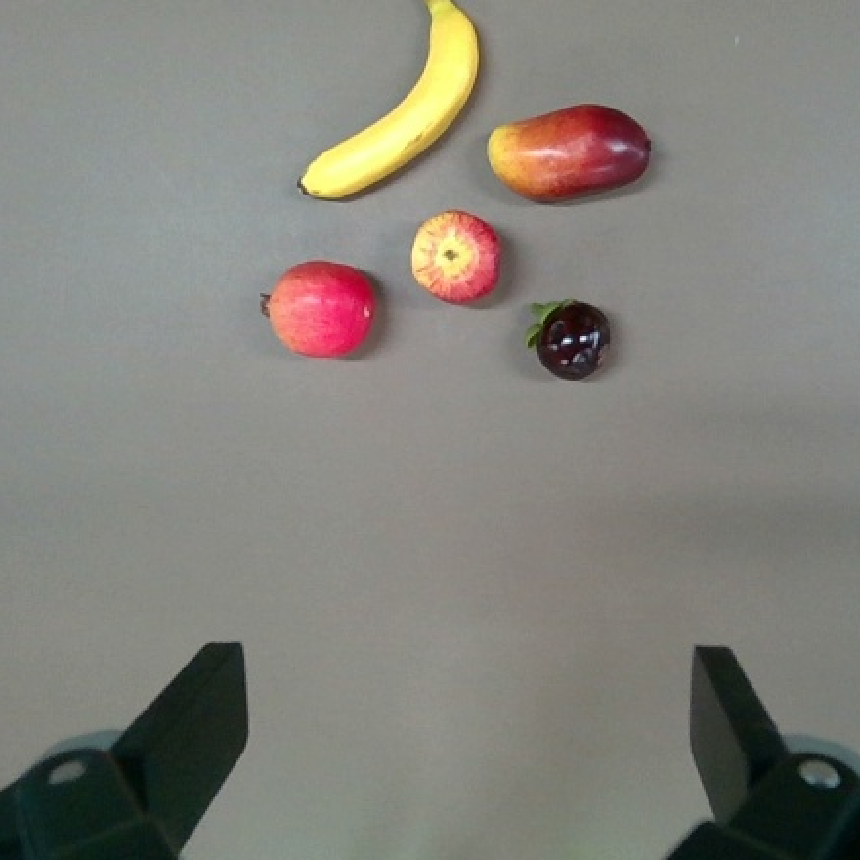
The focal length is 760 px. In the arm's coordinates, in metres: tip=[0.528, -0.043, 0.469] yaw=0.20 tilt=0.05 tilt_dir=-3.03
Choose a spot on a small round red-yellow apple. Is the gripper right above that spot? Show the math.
Small round red-yellow apple: at (456, 255)
Where the gripper would land: (531, 425)
Offset right in the image ≈ -0.051 m
Offset up in the image ≈ 0.136 m
Image right, in the arm's axes = (cos(yaw), sin(yaw)) = (cos(0.20), sin(0.20)) = (0.980, 0.199)
Image up, in the arm's axes = (-sin(yaw), cos(yaw)) = (-0.199, 0.980)
Move = offset right × image right + offset up × image up = -0.051 × (0.980, 0.199) + 0.136 × (-0.199, 0.980) = (-0.077, 0.123) m
Goal = tip + move = (0.528, -0.043) + (-0.077, 0.123) = (0.451, 0.080) m
Length of the move = √((-0.077)² + 0.123²) = 0.145 m
Lined up (within 0.02 m)? 0.145 ≥ 0.02, so no
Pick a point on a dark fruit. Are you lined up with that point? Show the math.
Dark fruit: at (569, 337)
Where the gripper would land: (531, 425)
Offset right in the image ≈ 0.032 m
Offset up in the image ≈ 0.073 m
Image right, in the arm's axes = (cos(yaw), sin(yaw)) = (cos(0.20), sin(0.20)) = (0.980, 0.199)
Image up, in the arm's axes = (-sin(yaw), cos(yaw)) = (-0.199, 0.980)
Move = offset right × image right + offset up × image up = 0.032 × (0.980, 0.199) + 0.073 × (-0.199, 0.980) = (0.017, 0.078) m
Goal = tip + move = (0.528, -0.043) + (0.017, 0.078) = (0.545, 0.035) m
Length of the move = √(0.017² + 0.078²) = 0.080 m
Lined up (within 0.02 m)? 0.080 ≥ 0.02, so no
